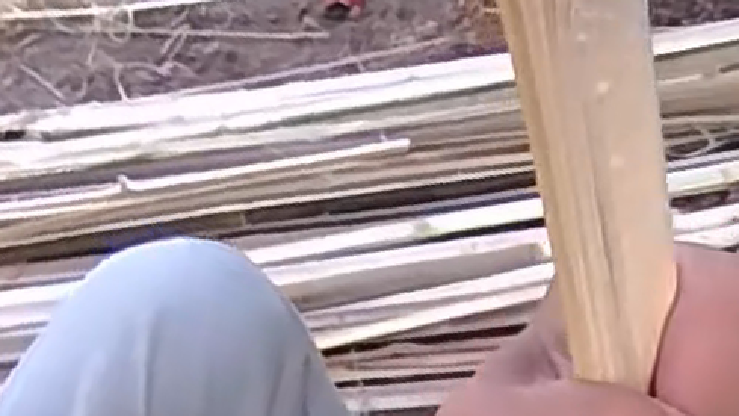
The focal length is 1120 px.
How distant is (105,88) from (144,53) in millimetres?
105

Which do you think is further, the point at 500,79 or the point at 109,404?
the point at 500,79

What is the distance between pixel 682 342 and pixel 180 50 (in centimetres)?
158.2

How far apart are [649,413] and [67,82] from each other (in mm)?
1573

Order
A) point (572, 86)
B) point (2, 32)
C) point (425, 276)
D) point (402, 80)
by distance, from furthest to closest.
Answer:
point (2, 32) > point (402, 80) > point (425, 276) > point (572, 86)

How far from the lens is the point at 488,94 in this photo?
126.4cm

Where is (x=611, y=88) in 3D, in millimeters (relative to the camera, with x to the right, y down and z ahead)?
(37, -18, 173)

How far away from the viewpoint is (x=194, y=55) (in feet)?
5.60

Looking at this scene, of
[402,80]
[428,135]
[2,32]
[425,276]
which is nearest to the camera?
[425,276]

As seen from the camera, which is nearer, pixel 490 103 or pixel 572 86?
pixel 572 86

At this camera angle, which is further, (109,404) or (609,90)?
(109,404)

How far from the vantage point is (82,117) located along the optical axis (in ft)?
4.91

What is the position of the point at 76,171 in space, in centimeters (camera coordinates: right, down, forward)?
(-35.3, -4.3, 136.9)

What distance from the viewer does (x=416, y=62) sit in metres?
1.44

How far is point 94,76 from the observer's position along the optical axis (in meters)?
1.65

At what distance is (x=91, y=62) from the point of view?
167.8 centimetres

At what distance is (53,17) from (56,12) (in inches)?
0.43

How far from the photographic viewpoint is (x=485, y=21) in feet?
4.72

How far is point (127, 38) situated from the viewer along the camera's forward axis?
1708 millimetres

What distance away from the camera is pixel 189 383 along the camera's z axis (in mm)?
433

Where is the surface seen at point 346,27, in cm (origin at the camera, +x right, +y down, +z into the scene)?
(-3.2, -26.0, 163.5)

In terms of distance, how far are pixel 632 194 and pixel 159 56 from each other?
5.181ft

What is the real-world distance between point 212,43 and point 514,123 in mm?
653
